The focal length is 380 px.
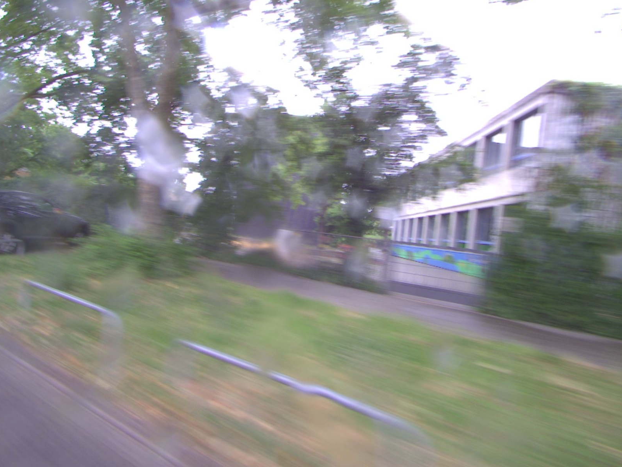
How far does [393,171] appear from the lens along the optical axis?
32.0 ft

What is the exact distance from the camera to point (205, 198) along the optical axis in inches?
516

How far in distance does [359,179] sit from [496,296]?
4.23m

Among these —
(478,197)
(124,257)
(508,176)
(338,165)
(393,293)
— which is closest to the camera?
(124,257)

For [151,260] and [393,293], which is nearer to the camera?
[151,260]

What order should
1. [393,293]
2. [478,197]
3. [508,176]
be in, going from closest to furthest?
[393,293]
[508,176]
[478,197]

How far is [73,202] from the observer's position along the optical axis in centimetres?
1847

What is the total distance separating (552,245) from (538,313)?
137 cm

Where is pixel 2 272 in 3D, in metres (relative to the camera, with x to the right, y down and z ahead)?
(-5.70, 0.70, 7.50)

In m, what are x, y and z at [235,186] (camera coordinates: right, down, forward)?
(-2.37, -1.41, 12.36)

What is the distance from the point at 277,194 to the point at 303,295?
24.1 feet

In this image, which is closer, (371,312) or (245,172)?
(371,312)

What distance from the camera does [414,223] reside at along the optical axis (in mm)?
31076

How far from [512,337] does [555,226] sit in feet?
9.28

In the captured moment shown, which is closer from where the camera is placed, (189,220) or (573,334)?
(573,334)

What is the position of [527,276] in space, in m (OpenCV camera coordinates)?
(4.44, 0.85, 7.57)

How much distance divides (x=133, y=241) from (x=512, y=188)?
1473 centimetres

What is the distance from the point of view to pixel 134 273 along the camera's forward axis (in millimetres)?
8021

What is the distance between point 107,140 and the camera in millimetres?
15472

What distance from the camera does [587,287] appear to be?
22.9ft

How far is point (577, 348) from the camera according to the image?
5.63 m

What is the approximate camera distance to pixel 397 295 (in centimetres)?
945

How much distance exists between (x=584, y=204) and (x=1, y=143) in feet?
98.5
